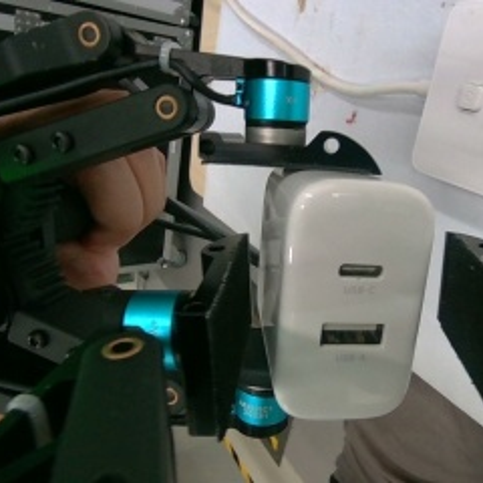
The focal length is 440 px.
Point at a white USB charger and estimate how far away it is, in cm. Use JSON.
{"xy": [349, 302], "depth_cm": 6.5}
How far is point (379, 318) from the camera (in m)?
0.067
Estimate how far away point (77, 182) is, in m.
0.139
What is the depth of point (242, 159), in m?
0.080
